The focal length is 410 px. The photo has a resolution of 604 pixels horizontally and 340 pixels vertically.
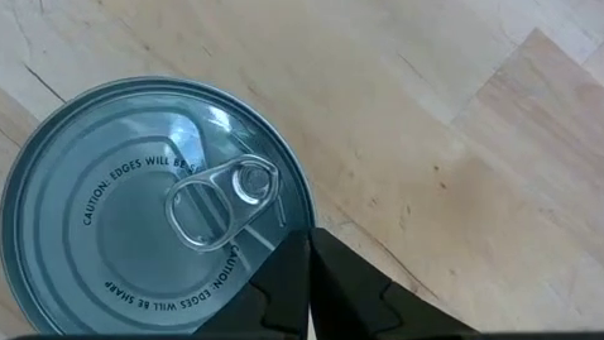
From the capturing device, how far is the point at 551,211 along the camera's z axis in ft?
0.474

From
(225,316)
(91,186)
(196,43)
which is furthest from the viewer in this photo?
(196,43)

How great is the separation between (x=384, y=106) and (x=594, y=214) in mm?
81

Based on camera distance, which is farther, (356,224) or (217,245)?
(356,224)

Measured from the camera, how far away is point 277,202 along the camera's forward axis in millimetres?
114

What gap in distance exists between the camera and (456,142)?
142mm

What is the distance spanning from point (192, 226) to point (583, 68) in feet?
0.443

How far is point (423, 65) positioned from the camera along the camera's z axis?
5.51 inches

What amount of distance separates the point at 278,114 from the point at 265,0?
0.124ft

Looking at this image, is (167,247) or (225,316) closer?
(225,316)

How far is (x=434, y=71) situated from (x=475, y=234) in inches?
2.26

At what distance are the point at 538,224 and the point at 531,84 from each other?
0.048 meters

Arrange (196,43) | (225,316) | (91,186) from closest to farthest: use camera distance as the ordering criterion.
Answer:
(225,316) → (91,186) → (196,43)

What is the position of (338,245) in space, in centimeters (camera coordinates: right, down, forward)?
(0.8, 1.7, 9.5)

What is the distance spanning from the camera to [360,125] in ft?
0.463

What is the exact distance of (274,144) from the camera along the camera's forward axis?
0.115 meters

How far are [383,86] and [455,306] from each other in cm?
8.1

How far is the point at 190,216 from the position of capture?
110mm

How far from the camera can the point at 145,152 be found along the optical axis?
0.109 meters

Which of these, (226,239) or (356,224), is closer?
(226,239)

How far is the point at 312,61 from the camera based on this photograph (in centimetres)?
13.9

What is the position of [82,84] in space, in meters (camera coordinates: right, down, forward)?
(-0.076, -0.030, 0.138)

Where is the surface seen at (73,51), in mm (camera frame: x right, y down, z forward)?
(-79, -41, 137)
